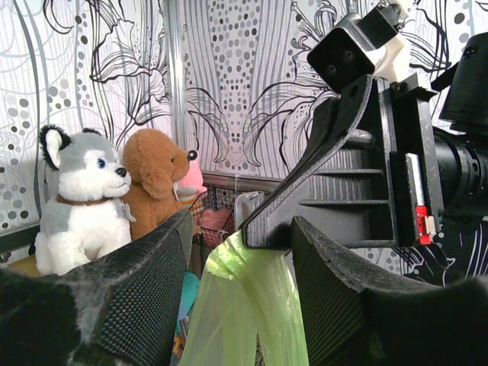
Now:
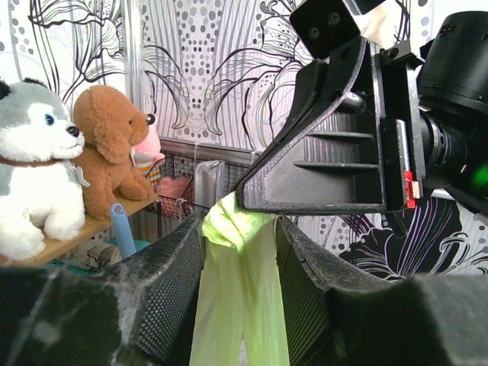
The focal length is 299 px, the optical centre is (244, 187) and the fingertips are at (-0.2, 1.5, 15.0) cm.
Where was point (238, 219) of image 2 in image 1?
[244, 255]
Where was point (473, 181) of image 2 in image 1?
out of view
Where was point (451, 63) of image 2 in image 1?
[477, 85]
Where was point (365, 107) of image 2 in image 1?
[375, 142]
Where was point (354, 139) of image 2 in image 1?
[363, 175]
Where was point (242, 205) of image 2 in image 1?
[245, 243]
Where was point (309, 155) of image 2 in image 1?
[315, 194]
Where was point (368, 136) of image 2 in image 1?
[378, 171]
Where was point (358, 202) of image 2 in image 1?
[371, 236]
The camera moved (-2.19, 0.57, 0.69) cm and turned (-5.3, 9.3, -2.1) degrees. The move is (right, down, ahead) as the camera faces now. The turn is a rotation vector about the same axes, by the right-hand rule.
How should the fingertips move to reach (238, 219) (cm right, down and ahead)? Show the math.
Match in image 1: (244, 255)
Lens distortion: small
Without the rotation = (244, 255) rotated by (5.3, -9.3, 2.1) degrees = (193, 226)
Parallax in x = 193 - 238 = -45 px
Pixels from centre = 193 - 244 = -51 px
Depth = (focal length * move right - pixels from centre * move ahead) / parallax = (299 * (-2.19) - (-51) * 0.69) / (-45) = (-654.81 - (-35.19)) / (-45) = -619.62 / (-45) = 13.8 cm
Right of the camera = (x - centre x) * depth / focal length = (238 - 244) * 13.8 / 299 = -0.3 cm
Down from the camera = (y - centre y) * depth / focal length = (219 - 187) * 13.8 / 299 = 1.5 cm
Offset = (right, down, depth) - fingertips = (-0.3, 1.5, 13.8) - (-0.2, 1.5, 15.0) = (-0.1, 0.0, -1.2) cm
Would the fingertips close on that exact spot? yes
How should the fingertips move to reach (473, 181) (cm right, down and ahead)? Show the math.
Match in image 1: out of view, so can't triangulate
Depth ≈ 19.4 cm
Right of the camera ≈ 15.1 cm
Down from the camera ≈ -0.4 cm
Offset = (right, down, depth) - fingertips = (15.1, -0.4, 19.4) - (-0.2, 1.5, 15.0) = (15.3, -1.9, 4.4) cm
Would the fingertips close on that exact spot? no
